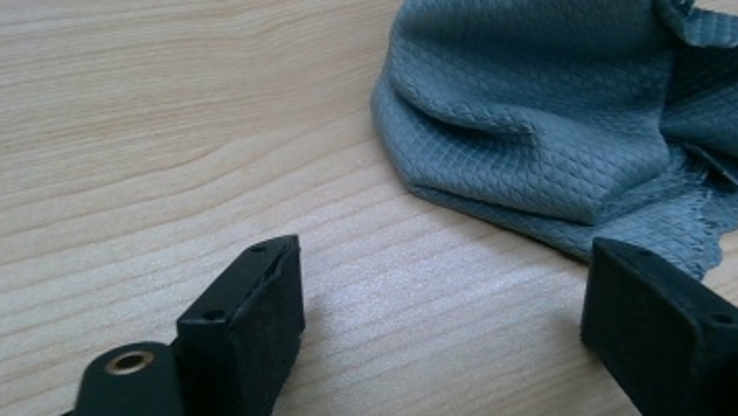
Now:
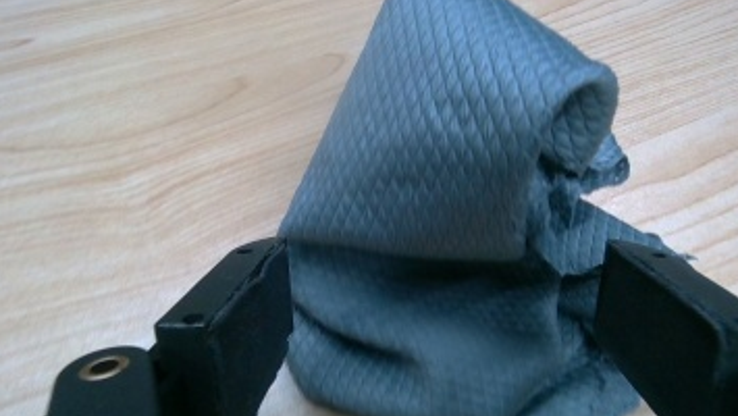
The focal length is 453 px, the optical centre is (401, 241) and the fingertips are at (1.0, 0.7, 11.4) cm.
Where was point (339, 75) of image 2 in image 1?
out of view
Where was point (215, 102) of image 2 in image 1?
out of view
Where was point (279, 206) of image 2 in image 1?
[381, 43]
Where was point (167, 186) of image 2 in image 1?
[275, 23]
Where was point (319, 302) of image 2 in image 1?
[428, 91]
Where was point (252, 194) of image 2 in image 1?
[353, 34]
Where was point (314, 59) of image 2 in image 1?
out of view
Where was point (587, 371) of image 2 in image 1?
[686, 188]
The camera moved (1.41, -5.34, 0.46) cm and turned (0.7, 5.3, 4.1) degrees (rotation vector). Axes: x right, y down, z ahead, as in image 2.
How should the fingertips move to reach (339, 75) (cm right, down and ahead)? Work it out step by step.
Same point in image 1: out of view, so can't triangulate
Estimated depth: about 18.6 cm
Right of the camera = (x - centre x) * depth / focal length = (339 - 401) * 18.6 / 453 = -2.5 cm
Down from the camera = (y - centre y) * depth / focal length = (75 - 241) * 18.6 / 453 = -6.8 cm
Offset = (right, down, depth) - fingertips = (-2.5, -6.8, 18.6) - (1.0, 0.7, 11.4) = (-3.5, -7.5, 7.2) cm
If I closed now, would that point be between the fingertips? no
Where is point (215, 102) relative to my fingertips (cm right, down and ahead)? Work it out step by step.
Same point in image 1: out of view, so can't triangulate
Estimated depth: about 17.4 cm
Right of the camera = (x - centre x) * depth / focal length = (215 - 401) * 17.4 / 453 = -7.1 cm
Down from the camera = (y - centre y) * depth / focal length = (102 - 241) * 17.4 / 453 = -5.3 cm
Offset = (right, down, depth) - fingertips = (-7.1, -5.3, 17.4) - (1.0, 0.7, 11.4) = (-8.1, -6.0, 6.0) cm
If I closed now, would that point be between the fingertips? no
